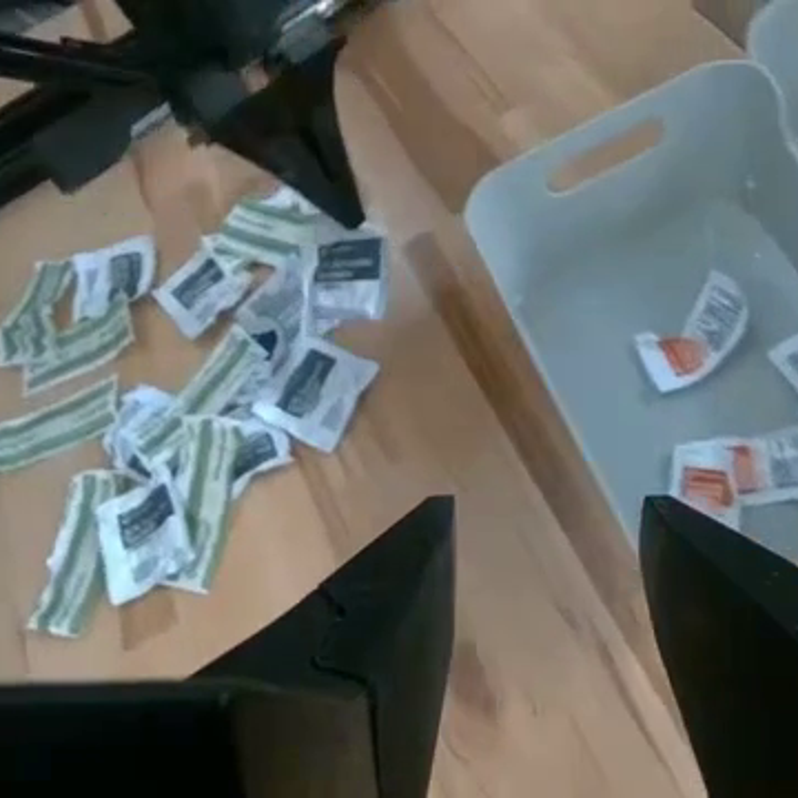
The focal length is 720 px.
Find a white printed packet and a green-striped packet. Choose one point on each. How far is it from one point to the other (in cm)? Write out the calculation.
White printed packet: at (307, 402), depth ≈ 37.1 cm
Green-striped packet: at (69, 597), depth ≈ 35.9 cm
Offset across the image ≈ 15.4 cm
Depth offset = 37.1 − 35.9 = 1.2 cm
Straight-line distance = √(offset across the image² + depth offset²) = √(15.4² + 1.2²) = 15.4 cm
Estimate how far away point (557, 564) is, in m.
0.309
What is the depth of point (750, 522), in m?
0.292
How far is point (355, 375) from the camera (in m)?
0.370
